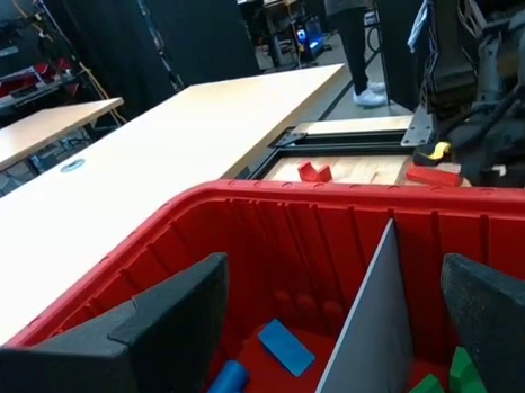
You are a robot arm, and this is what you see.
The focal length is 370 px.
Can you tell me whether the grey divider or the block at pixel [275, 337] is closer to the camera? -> The grey divider
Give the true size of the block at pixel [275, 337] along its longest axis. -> Approximately 65 mm
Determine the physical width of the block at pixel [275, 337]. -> Approximately 30 mm
